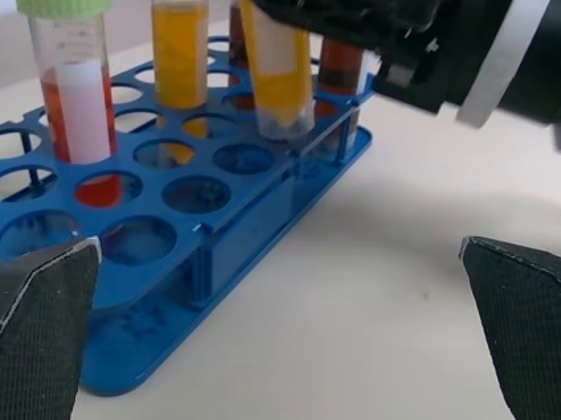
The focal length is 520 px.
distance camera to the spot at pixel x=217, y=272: 22 centimetres.
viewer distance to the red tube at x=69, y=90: 21 centimetres.
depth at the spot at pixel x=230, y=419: 18 centimetres.
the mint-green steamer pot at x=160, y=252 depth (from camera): Mint-green steamer pot not found.
